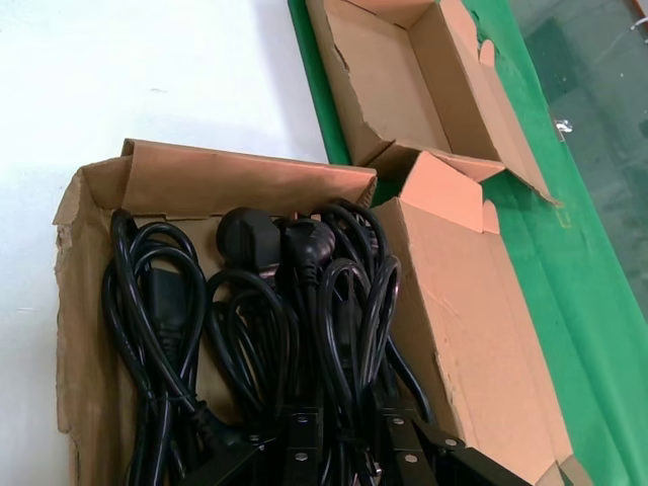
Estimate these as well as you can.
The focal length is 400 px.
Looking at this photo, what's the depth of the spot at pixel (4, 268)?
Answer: 18.9 cm
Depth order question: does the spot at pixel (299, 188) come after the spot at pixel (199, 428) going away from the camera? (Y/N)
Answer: Y
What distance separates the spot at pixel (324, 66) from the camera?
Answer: 37.9 cm
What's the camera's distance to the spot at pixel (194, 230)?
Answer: 25.0 cm
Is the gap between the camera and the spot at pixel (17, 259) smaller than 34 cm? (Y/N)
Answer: Y
